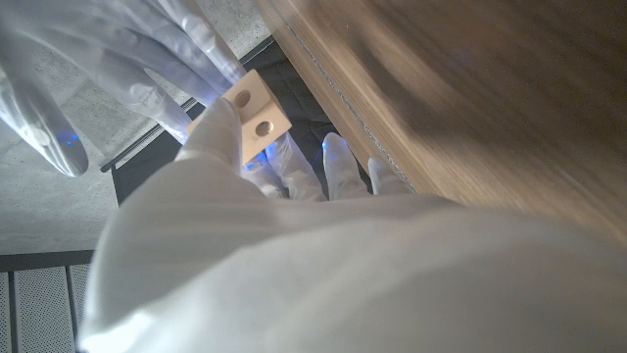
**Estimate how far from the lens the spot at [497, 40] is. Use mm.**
Roughly 81 mm

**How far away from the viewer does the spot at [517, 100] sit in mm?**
Roughly 87 mm

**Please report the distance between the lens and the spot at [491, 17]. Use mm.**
Roughly 78 mm

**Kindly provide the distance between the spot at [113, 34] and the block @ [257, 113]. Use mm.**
Roughly 117 mm

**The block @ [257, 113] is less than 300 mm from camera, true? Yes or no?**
Yes

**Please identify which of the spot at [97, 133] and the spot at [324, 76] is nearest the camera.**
The spot at [324, 76]

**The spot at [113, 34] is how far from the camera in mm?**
Roughly 144 mm

